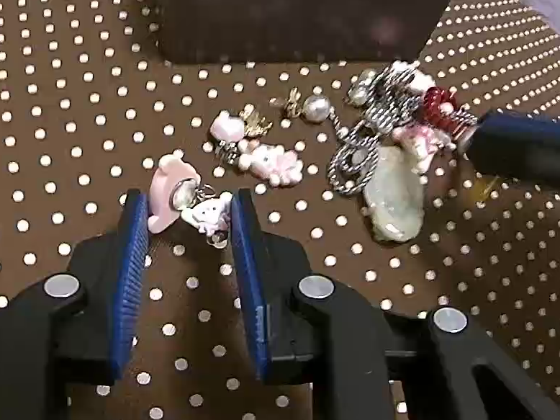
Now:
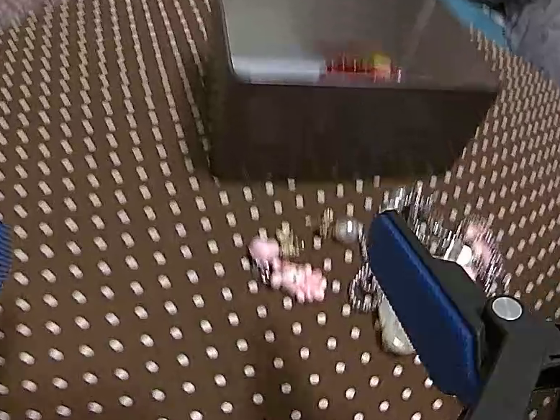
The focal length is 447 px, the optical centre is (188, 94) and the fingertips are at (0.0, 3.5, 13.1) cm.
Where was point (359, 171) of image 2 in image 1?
[323, 54]
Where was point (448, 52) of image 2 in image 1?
out of view
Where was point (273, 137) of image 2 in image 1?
[229, 10]
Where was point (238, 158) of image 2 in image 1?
[191, 37]
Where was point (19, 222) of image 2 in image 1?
out of view
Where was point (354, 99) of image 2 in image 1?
out of view
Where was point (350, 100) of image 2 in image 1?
out of view
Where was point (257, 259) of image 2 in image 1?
[220, 141]
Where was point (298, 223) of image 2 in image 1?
[263, 104]
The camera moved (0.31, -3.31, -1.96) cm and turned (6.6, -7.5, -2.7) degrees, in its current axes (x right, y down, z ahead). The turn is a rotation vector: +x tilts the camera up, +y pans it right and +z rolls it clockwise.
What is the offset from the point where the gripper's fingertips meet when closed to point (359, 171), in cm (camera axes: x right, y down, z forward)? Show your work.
Match in image 1: (323, 54)
Lens distortion: too large to triangulate
Depth ≈ 21.3 cm
Right of the camera ≈ 8.7 cm
Down from the camera ≈ 3.9 cm
From the fingertips = (right, down, depth) - fingertips = (8.7, 3.9, 21.3) - (0.0, 3.5, 13.1) = (8.7, 0.4, 8.2) cm
Between the fingers? no
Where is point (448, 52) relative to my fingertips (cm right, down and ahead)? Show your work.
Match in image 1: out of view, so can't triangulate
Depth ≈ 22.4 cm
Right of the camera ≈ 14.9 cm
Down from the camera ≈ -2.4 cm
From the fingertips = (right, down, depth) - fingertips = (14.9, -2.4, 22.4) - (0.0, 3.5, 13.1) = (14.9, -5.9, 9.3) cm
Between the fingers? no
